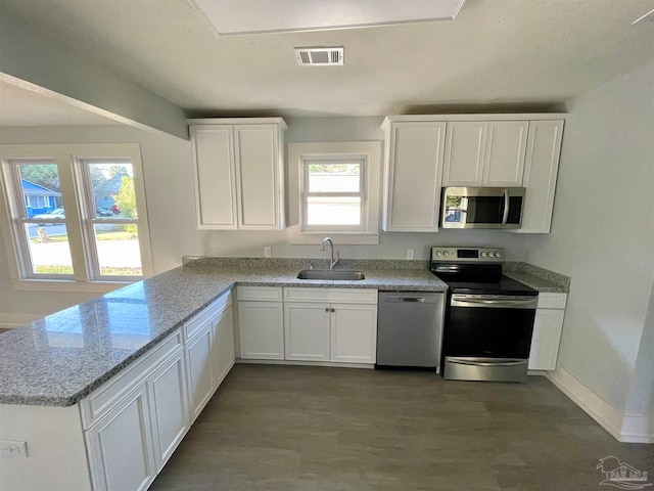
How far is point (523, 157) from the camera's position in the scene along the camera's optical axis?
100 inches

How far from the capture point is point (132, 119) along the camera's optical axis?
2.05 metres

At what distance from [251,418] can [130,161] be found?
9.87 ft

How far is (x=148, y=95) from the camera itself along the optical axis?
2215 mm

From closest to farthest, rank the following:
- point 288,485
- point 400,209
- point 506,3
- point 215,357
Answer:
point 506,3 < point 288,485 < point 215,357 < point 400,209

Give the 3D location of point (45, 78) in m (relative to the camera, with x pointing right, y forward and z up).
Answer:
(-1.47, 1.44, 0.87)

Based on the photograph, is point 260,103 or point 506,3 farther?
point 260,103

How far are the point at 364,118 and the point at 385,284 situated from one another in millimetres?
1745

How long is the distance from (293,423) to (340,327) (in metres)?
0.89

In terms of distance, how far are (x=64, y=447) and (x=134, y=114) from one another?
6.84 ft

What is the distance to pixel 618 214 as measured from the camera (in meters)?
1.93

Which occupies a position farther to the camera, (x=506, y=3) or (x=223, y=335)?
(x=223, y=335)

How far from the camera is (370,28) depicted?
55.0 inches

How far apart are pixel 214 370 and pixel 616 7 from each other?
128 inches

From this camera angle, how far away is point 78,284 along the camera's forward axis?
11.1 feet

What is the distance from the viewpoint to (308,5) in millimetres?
1216

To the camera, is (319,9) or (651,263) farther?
(651,263)

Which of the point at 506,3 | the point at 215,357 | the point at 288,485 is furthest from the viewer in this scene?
the point at 215,357

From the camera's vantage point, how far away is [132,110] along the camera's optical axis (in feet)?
6.72

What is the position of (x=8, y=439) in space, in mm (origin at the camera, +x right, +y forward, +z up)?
(-1283, 1104, -780)

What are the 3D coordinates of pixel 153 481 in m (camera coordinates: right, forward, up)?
(-1.01, 1.59, -1.37)

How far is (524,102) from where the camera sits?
247 cm

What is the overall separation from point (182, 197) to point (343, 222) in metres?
1.83
